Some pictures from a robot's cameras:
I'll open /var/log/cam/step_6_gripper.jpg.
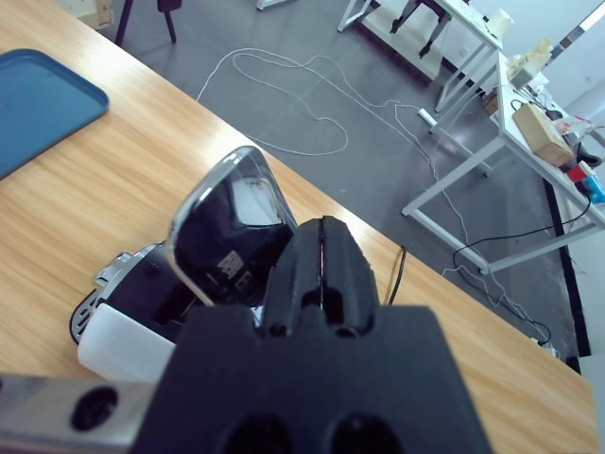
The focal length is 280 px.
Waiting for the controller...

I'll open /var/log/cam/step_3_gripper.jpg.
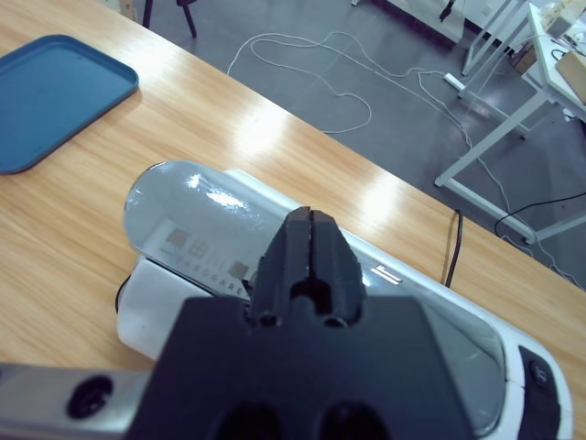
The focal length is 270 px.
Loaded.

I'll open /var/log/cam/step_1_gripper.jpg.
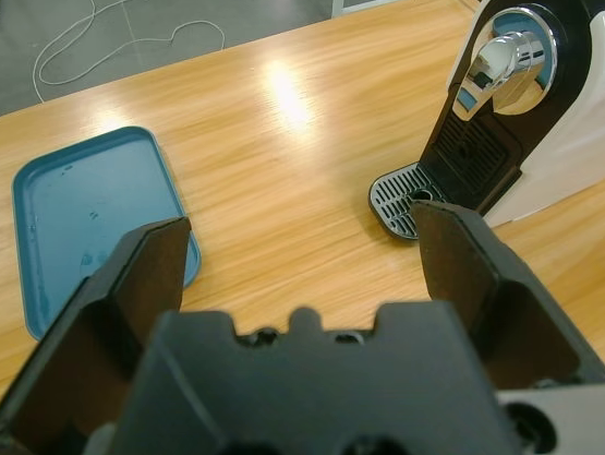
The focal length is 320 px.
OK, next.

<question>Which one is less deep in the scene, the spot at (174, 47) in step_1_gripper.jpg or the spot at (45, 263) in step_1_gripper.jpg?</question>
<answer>spot at (45, 263) in step_1_gripper.jpg</answer>
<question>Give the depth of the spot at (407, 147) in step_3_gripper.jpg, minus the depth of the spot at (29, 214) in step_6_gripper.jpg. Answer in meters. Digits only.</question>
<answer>1.44</answer>
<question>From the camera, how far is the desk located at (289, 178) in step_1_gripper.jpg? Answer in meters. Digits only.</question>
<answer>0.38</answer>
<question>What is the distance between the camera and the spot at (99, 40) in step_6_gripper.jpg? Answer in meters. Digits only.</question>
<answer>0.48</answer>
